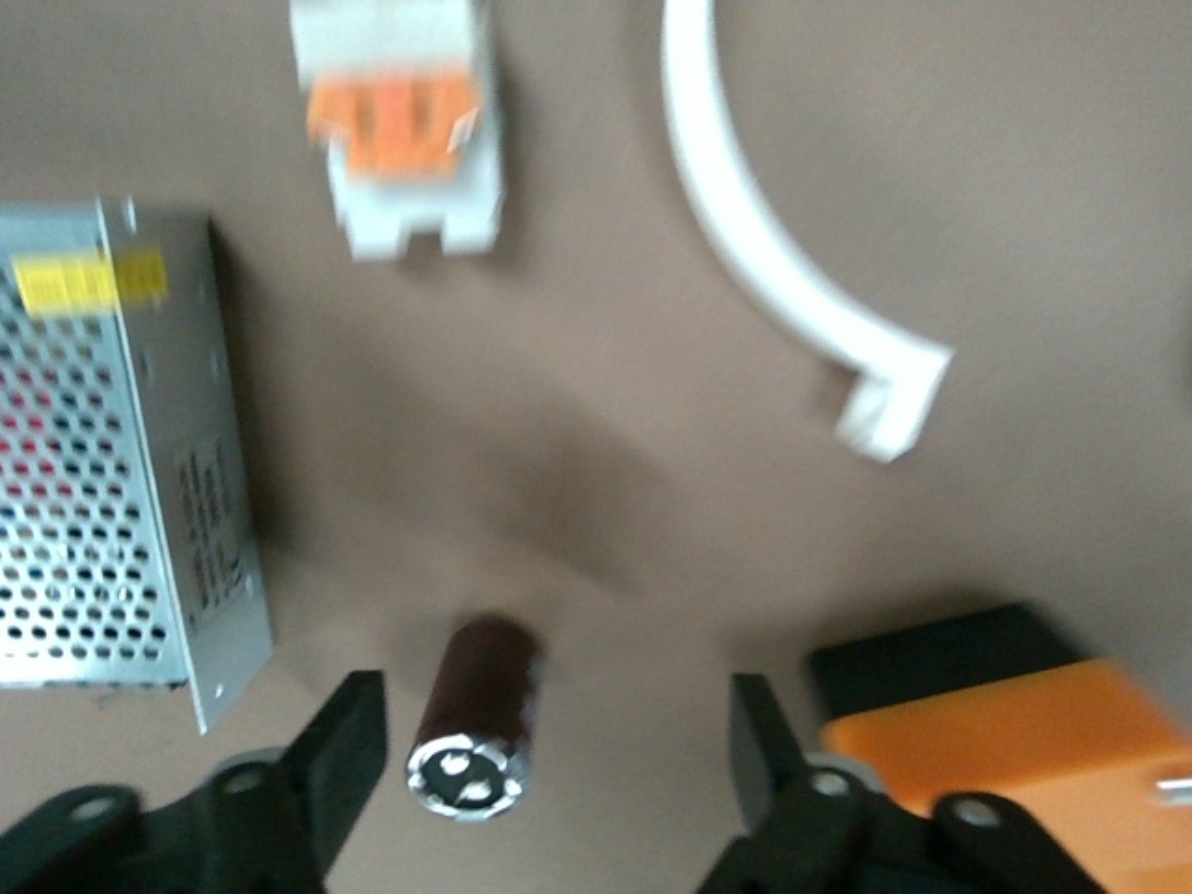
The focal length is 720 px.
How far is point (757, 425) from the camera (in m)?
0.190
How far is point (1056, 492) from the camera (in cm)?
19.3
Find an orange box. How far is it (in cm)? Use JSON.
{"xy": [1015, 717], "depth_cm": 17.3}
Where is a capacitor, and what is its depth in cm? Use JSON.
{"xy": [475, 717], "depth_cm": 16.6}
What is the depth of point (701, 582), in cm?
20.4
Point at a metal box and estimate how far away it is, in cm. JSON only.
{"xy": [112, 447], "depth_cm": 15.7}
